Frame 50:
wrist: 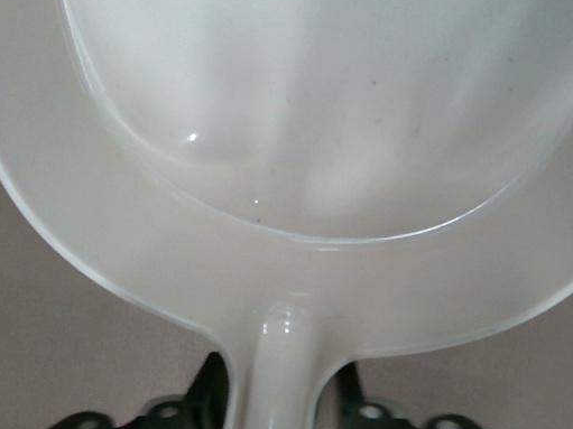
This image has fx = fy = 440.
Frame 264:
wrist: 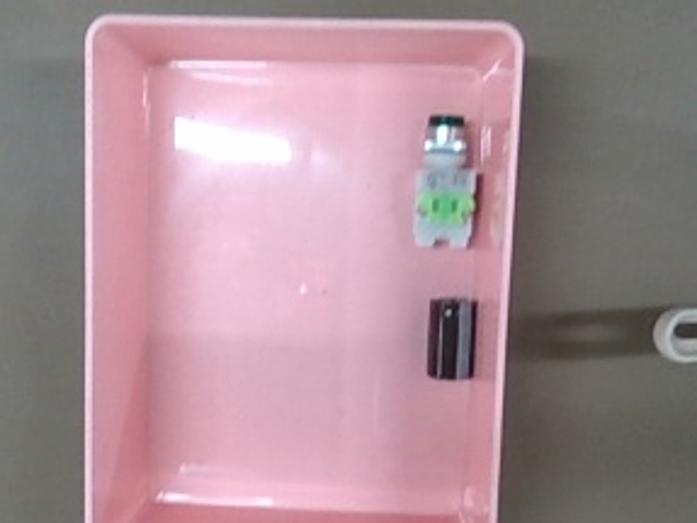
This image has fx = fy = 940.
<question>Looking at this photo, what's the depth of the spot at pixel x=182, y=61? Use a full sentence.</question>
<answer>The distance between the camera and the spot at pixel x=182, y=61 comes out to 62.1 cm.</answer>
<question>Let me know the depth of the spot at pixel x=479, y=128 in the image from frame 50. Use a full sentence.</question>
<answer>From where the picture was taken, the spot at pixel x=479, y=128 in the image from frame 50 is about 17.3 cm away.</answer>
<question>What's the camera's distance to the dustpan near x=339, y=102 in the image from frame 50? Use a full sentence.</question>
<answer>The dustpan near x=339, y=102 in the image from frame 50 lies at roughly 17.5 cm from the camera.</answer>
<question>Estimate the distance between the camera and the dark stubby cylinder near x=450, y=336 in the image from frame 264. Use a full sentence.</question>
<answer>Measured from the camera, the dark stubby cylinder near x=450, y=336 in the image from frame 264 is 61.7 cm away.</answer>
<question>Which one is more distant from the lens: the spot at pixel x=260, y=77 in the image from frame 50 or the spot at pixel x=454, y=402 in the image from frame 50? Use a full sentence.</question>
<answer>Out of the spot at pixel x=260, y=77 in the image from frame 50 and the spot at pixel x=454, y=402 in the image from frame 50, the one further from the camera is the spot at pixel x=454, y=402 in the image from frame 50.</answer>
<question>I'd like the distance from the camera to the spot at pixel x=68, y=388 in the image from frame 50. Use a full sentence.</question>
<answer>The z-distance from the camera to the spot at pixel x=68, y=388 in the image from frame 50 is 22.8 cm.</answer>
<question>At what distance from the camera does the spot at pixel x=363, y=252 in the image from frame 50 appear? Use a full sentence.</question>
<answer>The spot at pixel x=363, y=252 in the image from frame 50 has a depth from the camera of 18.1 cm.</answer>
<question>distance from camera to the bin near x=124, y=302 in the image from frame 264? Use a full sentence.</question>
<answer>Measured from the camera, the bin near x=124, y=302 in the image from frame 264 is 59.5 cm away.</answer>
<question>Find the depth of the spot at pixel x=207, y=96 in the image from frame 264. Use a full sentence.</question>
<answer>Relative to the camera, the spot at pixel x=207, y=96 in the image from frame 264 sits at a depth of 62.6 cm.</answer>
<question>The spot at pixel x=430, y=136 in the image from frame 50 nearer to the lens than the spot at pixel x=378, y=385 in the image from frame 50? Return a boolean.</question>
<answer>true</answer>
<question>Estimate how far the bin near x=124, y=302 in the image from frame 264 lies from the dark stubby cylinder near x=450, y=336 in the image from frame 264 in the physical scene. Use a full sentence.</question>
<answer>As the crow flies, the dark stubby cylinder near x=450, y=336 in the image from frame 264 to the bin near x=124, y=302 in the image from frame 264 is 21.1 cm.</answer>
